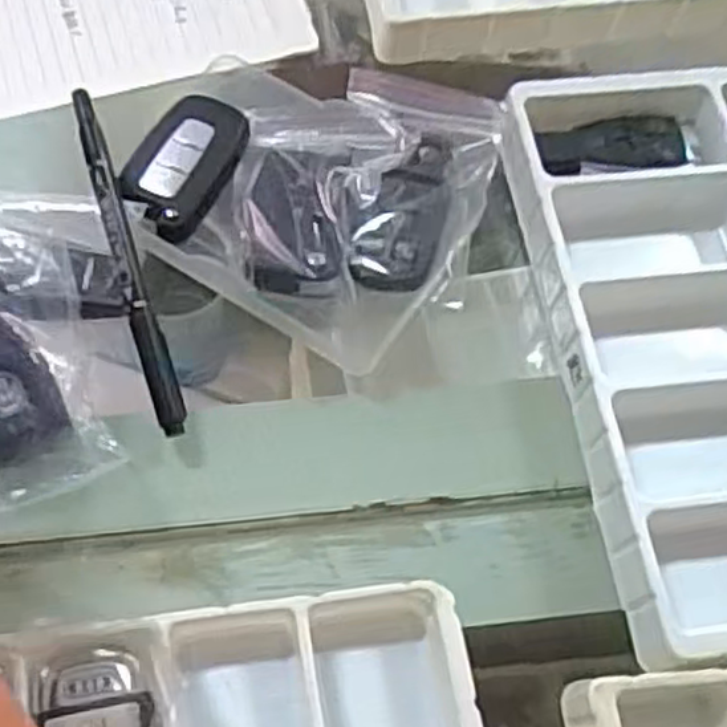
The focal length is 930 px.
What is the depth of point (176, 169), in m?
0.375
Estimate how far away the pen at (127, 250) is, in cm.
35.0
